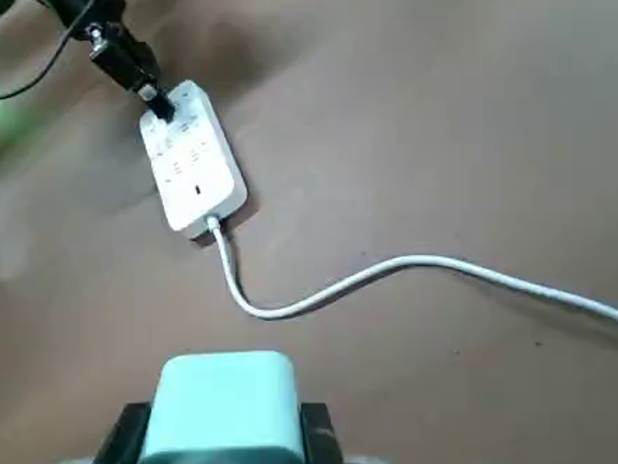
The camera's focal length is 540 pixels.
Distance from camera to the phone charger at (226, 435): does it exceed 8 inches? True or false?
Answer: false
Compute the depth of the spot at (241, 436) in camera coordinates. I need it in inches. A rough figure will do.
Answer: 5 inches
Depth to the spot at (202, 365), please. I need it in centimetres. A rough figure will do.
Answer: 15 centimetres
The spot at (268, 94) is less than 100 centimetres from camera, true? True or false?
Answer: true
